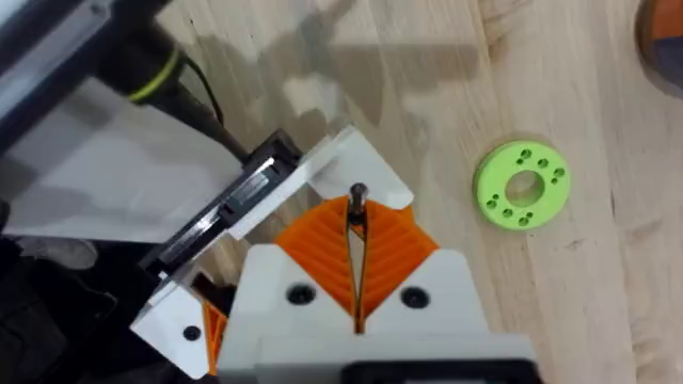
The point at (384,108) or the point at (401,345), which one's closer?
the point at (401,345)
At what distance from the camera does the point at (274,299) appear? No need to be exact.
12 centimetres
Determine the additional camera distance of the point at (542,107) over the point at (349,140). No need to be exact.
14 centimetres
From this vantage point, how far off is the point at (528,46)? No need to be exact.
33 centimetres
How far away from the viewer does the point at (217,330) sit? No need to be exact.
23 centimetres
